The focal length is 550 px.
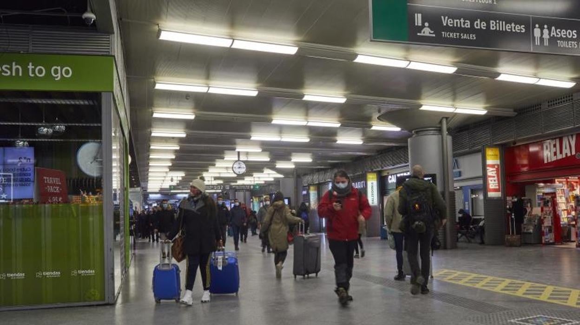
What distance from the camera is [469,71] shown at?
1109cm

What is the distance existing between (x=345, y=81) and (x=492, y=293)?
621cm

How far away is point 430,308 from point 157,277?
3.38 metres

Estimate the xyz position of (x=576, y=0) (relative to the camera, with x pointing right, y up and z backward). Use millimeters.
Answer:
(3100, 1747, -5945)

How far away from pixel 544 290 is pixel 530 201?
400 inches

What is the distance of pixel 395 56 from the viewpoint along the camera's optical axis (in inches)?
404

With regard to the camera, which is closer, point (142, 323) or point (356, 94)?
point (142, 323)

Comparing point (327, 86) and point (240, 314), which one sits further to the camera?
point (327, 86)

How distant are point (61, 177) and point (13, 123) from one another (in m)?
1.15

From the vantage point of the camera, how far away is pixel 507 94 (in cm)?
1384

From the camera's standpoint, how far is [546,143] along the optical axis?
612 inches

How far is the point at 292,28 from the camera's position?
8.83 m

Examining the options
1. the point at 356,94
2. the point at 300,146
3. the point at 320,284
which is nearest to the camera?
the point at 320,284

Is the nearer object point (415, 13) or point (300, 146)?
point (415, 13)

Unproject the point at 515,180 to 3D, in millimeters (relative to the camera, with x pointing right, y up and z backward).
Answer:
(6942, -551, -16906)

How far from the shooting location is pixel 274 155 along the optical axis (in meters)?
26.2

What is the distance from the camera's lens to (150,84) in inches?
476

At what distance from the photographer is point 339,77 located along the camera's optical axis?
11.9 meters

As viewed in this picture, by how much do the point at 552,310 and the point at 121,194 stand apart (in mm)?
6400

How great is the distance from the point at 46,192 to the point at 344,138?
48.7ft

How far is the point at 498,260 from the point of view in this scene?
11.9 meters

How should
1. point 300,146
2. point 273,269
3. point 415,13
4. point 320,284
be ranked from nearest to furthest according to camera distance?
point 415,13, point 320,284, point 273,269, point 300,146

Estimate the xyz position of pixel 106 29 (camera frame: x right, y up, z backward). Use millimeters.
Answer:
(-2321, 1680, -6957)
